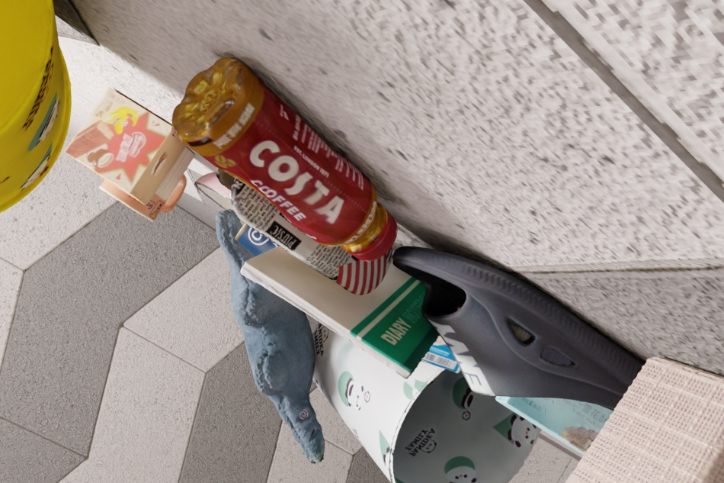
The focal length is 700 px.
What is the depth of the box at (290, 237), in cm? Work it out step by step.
Edges: (218, 180), (395, 226)
Actual span ≈ 13.9 cm
Span in the image = √((395 − 218)² + (226 − 180)²) = 183 px
Depth = focal length × actual span ÷ span in the image = 700 × 13.9 ÷ 183 = 53.2 cm
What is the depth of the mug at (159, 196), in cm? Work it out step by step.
Edges: (101, 190), (192, 154)
Actual span ≈ 13.1 cm
Span in the image = √((192 − 101)² + (190 − 154)²) = 98 px
Depth = focal length × actual span ÷ span in the image = 700 × 13.1 ÷ 98 = 93.6 cm
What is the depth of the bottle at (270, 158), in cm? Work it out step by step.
Edges: (191, 80), (379, 257)
Actual span ≈ 16.7 cm
Span in the image = √((379 − 191)² + (257 − 80)²) = 258 px
Depth = focal length × actual span ÷ span in the image = 700 × 16.7 ÷ 258 = 45.3 cm
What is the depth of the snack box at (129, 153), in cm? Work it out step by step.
Edges: (86, 120), (178, 180)
Actual span ≈ 13.1 cm
Span in the image = √((178 − 86)² + (180 − 120)²) = 110 px
Depth = focal length × actual span ÷ span in the image = 700 × 13.1 ÷ 110 = 83.4 cm
